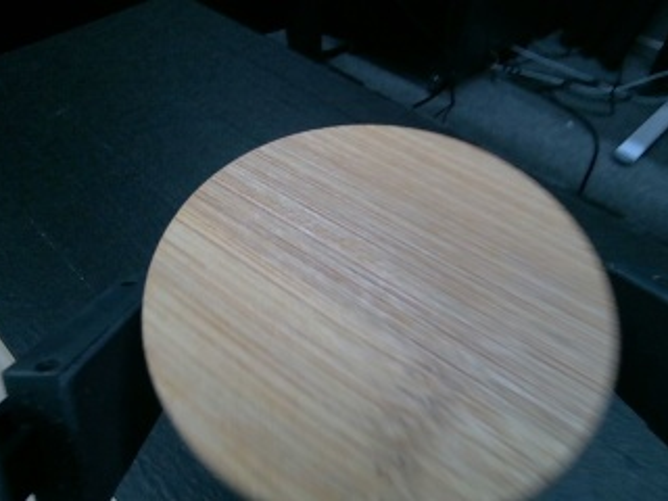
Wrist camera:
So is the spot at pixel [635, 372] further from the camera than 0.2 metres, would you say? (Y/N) N
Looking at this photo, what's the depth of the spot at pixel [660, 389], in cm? Roughly 7.8 centimetres from the viewpoint.
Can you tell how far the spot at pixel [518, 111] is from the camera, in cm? It's about 199.1 centimetres away.
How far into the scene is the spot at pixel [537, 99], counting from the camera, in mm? 2051 millimetres from the camera.
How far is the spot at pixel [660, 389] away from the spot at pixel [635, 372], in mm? About 5 millimetres, straight-line.
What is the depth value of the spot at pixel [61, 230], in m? 0.461 metres from the camera.
